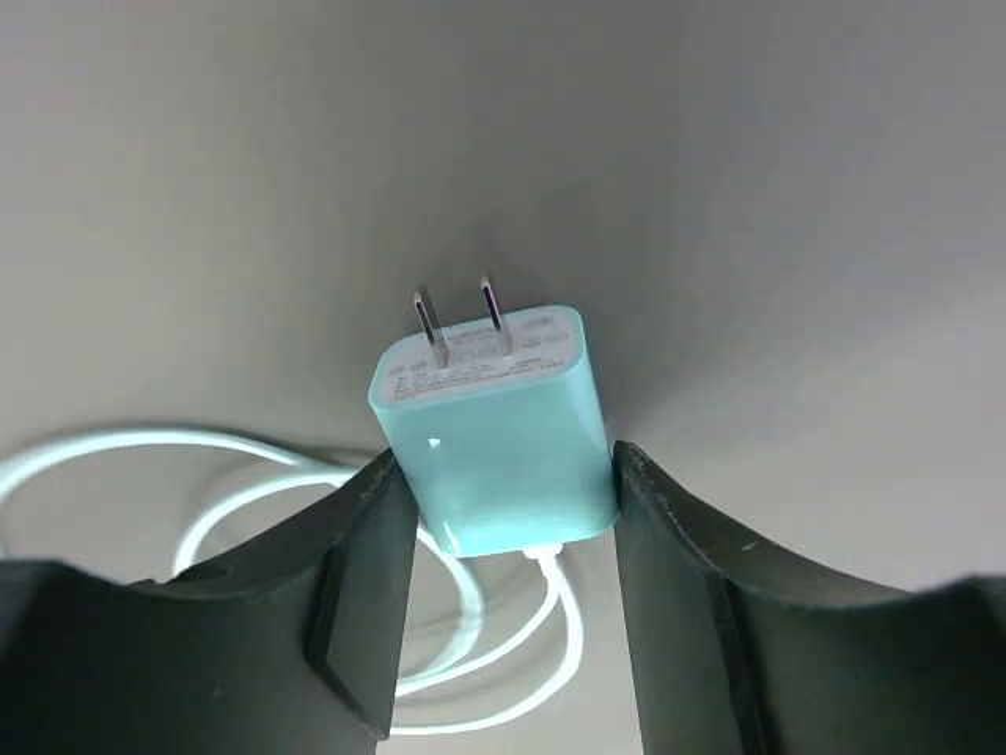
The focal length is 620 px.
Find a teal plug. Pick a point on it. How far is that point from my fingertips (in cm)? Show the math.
Where the fingertips would meet: pixel (515, 457), depth ≈ 14.9 cm
Teal plug: pixel (488, 408), depth ≈ 10.8 cm
Forward = object depth − fingertip depth = 10.8 − 14.9 = -4.1 cm
Right of the fingertips ≈ -0.5 cm
Down from the fingertips ≈ -1.4 cm
Straight-line distance = √(forward² + right² + down²) = √((-4.1)² + (-0.5)² + (-1.4)²) = 4.4 cm
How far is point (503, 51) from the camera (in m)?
0.10
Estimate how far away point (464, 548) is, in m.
0.13
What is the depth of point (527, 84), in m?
0.10
